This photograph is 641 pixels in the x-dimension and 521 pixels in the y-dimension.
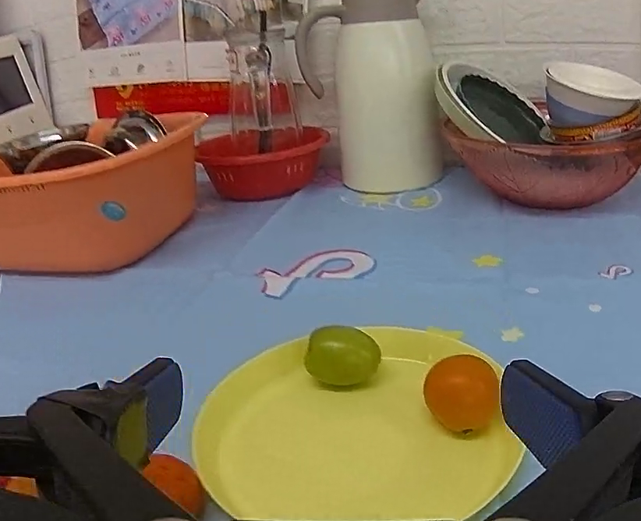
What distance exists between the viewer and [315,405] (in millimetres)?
347

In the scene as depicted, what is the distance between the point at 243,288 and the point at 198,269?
69 mm

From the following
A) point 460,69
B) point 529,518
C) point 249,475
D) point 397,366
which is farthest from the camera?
point 460,69

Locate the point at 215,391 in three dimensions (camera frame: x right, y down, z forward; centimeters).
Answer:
(-6.3, 7.8, 33.8)

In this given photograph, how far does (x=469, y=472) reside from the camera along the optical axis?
278 mm

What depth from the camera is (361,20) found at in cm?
64.5

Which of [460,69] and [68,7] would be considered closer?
[460,69]

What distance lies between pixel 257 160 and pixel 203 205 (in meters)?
0.11

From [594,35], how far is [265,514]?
2.250 feet

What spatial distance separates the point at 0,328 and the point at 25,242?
0.359ft

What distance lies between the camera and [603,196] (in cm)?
55.8

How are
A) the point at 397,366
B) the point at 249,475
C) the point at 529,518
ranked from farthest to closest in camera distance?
1. the point at 397,366
2. the point at 249,475
3. the point at 529,518

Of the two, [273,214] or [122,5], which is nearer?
[273,214]

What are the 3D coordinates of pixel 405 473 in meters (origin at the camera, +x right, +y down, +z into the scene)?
(0.043, 0.110, 0.285)

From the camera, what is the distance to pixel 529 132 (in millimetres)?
663

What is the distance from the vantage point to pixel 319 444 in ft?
1.03

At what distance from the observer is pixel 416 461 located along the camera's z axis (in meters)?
0.29

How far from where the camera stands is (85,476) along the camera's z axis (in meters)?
0.07

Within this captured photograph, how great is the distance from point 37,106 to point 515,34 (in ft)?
2.55

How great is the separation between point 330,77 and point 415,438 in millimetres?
542

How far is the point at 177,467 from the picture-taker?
27.0 centimetres

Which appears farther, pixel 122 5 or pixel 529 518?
pixel 122 5

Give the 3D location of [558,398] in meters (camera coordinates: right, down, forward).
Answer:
(0.047, 0.028, 0.106)
